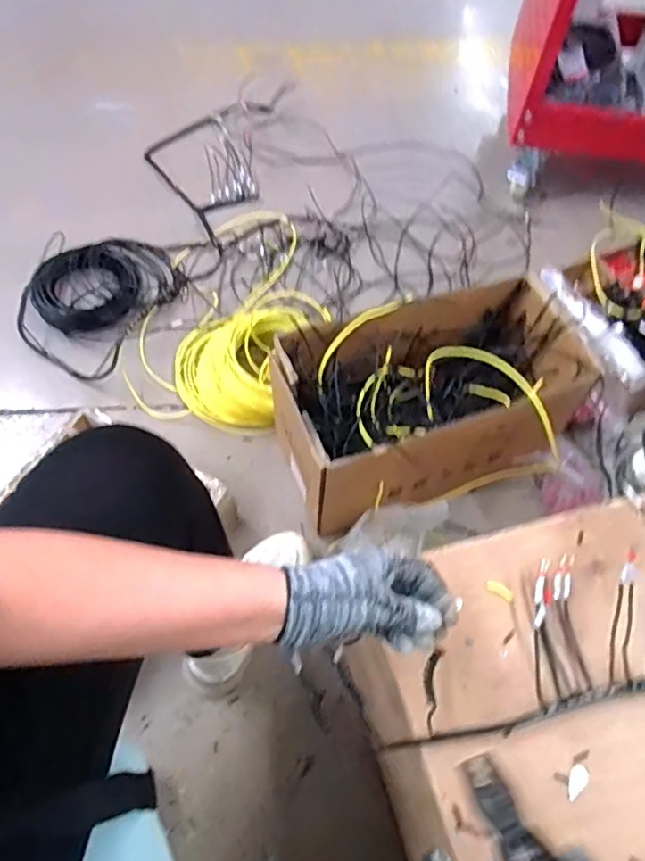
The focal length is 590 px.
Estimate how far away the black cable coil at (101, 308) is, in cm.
109.9
